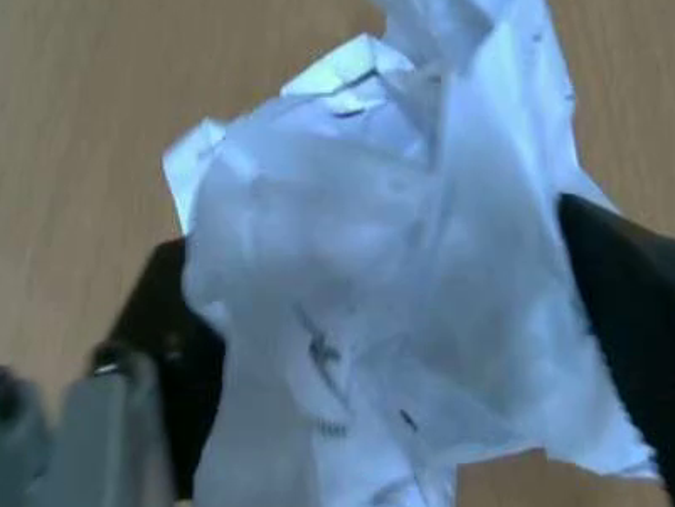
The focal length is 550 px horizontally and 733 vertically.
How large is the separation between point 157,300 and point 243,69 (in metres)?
0.11

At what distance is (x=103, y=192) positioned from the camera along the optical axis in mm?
182

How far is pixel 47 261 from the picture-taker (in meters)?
0.17

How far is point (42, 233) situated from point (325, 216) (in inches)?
4.18

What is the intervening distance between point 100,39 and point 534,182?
0.508 ft

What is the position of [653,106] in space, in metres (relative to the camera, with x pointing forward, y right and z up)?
(0.204, 0.122, 0.042)

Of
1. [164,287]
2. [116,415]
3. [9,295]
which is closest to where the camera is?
[116,415]

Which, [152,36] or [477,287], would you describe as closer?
[477,287]

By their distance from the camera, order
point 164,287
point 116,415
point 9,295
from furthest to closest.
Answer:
point 9,295, point 164,287, point 116,415

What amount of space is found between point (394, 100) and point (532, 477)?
97mm

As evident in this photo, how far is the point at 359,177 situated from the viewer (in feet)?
0.41

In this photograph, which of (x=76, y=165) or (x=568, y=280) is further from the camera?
(x=76, y=165)

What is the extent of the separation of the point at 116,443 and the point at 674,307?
0.09 m

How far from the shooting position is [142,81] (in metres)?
0.19

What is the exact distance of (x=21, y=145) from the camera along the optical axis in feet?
0.60

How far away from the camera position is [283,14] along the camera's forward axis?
0.667 feet

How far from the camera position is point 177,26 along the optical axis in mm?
200

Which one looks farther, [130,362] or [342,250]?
[342,250]

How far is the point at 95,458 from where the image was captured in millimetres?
75

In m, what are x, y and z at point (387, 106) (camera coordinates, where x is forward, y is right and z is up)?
(0.139, 0.013, 0.028)

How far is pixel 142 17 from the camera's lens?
0.20m

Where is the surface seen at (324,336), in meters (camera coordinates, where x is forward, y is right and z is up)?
(0.124, -0.003, -0.014)

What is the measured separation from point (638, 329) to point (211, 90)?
0.15 metres
